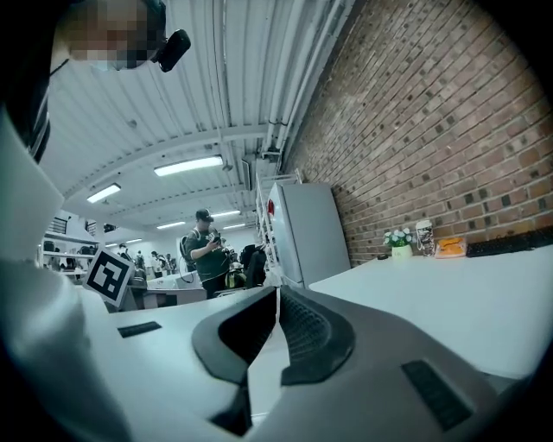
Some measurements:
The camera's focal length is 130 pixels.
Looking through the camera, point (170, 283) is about 1.4 m away.
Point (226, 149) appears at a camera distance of 2.1 m.
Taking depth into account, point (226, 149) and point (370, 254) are 2.6 m apart.
